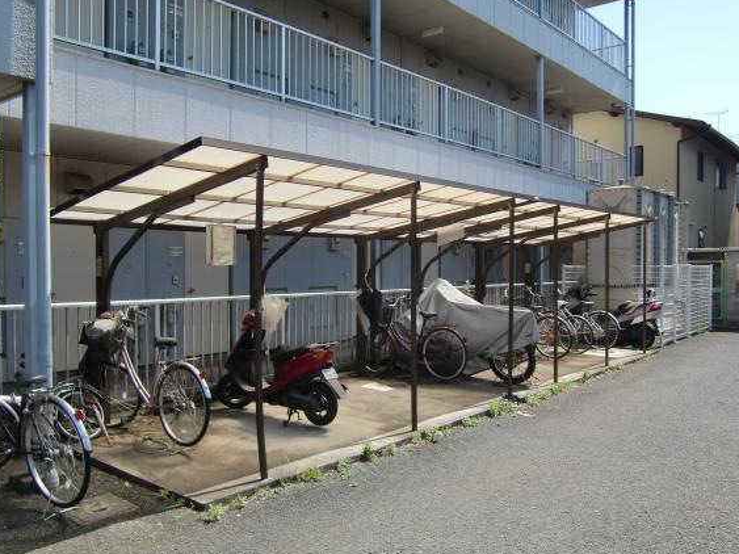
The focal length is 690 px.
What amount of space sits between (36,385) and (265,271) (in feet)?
9.59

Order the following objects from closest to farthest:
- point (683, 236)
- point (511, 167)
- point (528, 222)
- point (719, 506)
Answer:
point (719, 506) → point (528, 222) → point (511, 167) → point (683, 236)

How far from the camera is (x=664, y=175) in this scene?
26118 millimetres

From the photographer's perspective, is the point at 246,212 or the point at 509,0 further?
the point at 509,0

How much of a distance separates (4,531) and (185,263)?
5875 millimetres

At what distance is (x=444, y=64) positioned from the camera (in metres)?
15.4

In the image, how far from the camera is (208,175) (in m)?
5.35

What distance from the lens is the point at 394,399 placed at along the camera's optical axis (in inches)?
317

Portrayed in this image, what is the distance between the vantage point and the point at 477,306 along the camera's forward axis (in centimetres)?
923

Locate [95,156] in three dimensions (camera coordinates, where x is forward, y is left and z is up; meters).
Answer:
(8.17, 3.27, 1.43)

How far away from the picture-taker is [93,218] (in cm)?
659

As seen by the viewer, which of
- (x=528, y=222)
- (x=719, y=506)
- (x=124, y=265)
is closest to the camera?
(x=719, y=506)

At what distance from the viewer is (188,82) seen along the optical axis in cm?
748

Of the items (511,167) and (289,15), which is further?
(511,167)

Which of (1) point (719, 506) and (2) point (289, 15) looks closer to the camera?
(1) point (719, 506)

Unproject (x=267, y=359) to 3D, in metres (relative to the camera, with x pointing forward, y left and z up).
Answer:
(7.95, 1.19, -0.95)

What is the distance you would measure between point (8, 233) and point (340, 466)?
496 cm

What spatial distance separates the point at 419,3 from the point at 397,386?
7.23 m

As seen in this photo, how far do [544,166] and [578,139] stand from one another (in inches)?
111

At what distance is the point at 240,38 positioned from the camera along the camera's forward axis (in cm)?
1068

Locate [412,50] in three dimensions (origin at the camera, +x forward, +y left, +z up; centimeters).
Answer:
(1432, -89, 465)

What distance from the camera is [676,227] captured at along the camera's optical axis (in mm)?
17873

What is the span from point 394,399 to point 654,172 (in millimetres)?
21728
